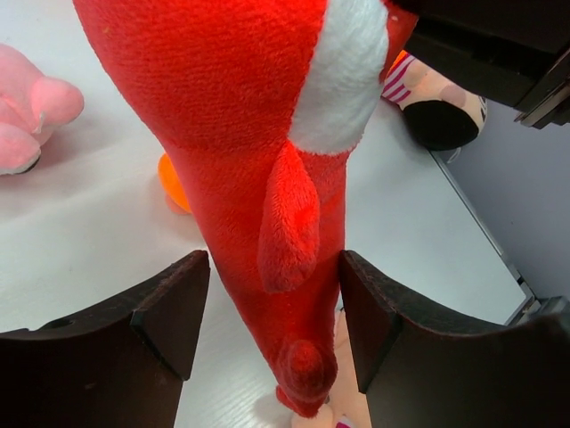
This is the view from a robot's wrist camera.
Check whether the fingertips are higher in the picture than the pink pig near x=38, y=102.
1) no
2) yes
1)
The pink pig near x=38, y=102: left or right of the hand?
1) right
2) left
2)
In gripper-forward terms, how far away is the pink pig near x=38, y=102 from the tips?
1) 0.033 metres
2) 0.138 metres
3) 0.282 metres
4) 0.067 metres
2)
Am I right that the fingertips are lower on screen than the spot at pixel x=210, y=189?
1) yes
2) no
1)
